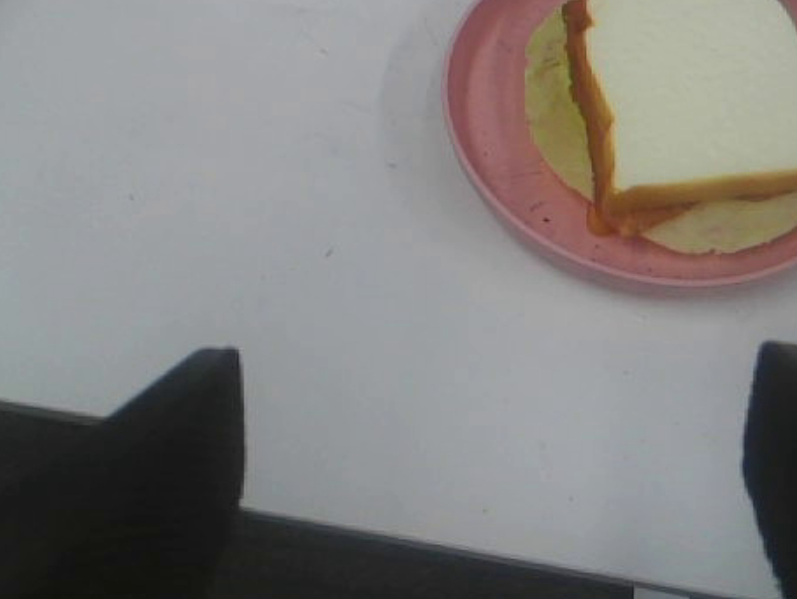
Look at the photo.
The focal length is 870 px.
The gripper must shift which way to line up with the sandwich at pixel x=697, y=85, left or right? right
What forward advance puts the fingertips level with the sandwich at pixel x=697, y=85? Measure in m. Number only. 0.28
